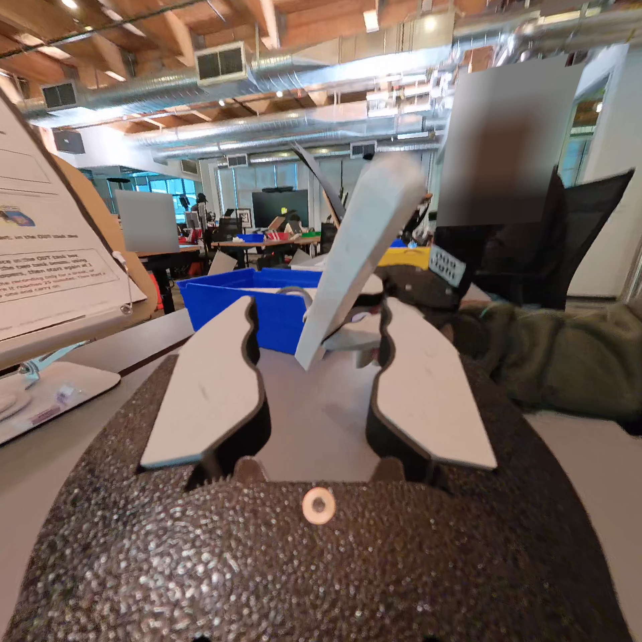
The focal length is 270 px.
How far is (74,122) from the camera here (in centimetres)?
433.7

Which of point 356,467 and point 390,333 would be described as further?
point 356,467

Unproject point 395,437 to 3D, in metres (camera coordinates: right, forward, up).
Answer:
(0.019, 0.067, -0.029)

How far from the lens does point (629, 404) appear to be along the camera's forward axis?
10.58 inches

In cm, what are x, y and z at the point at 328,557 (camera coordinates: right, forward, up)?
(0.1, 4.3, -3.8)

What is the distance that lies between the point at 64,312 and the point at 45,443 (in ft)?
0.42

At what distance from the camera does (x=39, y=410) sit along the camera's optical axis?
301 millimetres

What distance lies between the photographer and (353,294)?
169 millimetres

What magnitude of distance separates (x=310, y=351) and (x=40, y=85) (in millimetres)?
7024

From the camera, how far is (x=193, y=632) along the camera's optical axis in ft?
0.12

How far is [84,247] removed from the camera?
325 mm

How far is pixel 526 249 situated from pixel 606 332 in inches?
29.45

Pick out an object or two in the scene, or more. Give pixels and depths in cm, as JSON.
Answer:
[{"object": "dark green sleeve", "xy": [542, 354], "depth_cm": 29.4}, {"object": "bar", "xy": [357, 257], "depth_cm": 13.3}, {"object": "blue bin", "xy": [281, 324], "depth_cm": 41.1}]

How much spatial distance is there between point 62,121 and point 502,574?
267.24 inches

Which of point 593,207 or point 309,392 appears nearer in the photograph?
point 309,392

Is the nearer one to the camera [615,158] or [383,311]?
[383,311]

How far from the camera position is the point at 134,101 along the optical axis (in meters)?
3.78

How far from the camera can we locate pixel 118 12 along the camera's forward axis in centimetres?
283.3
